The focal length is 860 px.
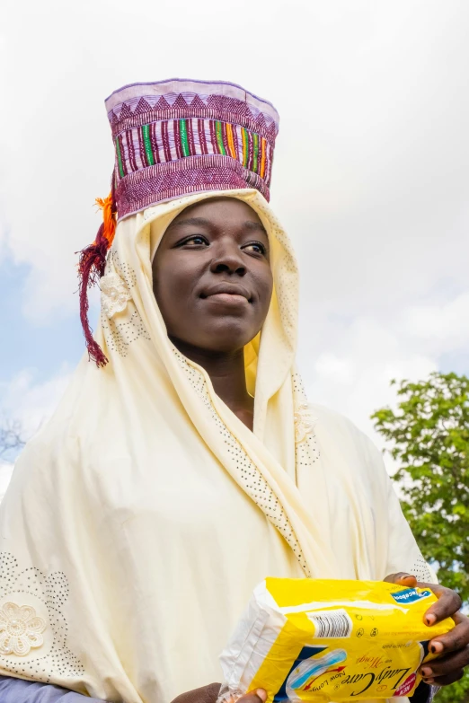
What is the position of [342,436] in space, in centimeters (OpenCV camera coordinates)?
(39, 31, 310)

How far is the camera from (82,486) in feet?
8.27

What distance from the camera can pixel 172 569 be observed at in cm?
235

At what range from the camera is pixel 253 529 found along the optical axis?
2.47 metres

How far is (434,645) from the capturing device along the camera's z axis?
2.05 meters

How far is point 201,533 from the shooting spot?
239 centimetres

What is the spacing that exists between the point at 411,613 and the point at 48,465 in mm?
1175

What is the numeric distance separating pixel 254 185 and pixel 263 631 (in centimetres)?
177

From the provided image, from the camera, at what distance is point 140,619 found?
7.62 ft

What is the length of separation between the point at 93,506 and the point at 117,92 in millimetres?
1527

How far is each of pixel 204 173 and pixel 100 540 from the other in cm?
128

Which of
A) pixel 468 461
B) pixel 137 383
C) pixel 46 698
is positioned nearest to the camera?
pixel 46 698

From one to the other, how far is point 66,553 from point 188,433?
503 mm

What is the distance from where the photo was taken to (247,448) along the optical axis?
2615 millimetres

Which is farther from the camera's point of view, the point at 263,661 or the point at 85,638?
the point at 85,638

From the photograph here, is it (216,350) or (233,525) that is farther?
(216,350)

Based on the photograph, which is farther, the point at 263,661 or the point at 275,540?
the point at 275,540

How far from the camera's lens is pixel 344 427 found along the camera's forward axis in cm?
317

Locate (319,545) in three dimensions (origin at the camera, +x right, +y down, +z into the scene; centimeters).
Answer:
(25, 57, 252)

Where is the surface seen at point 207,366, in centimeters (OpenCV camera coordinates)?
(-9, 5, 292)

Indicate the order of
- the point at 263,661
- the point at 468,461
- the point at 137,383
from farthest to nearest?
the point at 468,461
the point at 137,383
the point at 263,661

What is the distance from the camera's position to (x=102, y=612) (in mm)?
2414

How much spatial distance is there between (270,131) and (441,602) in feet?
6.18
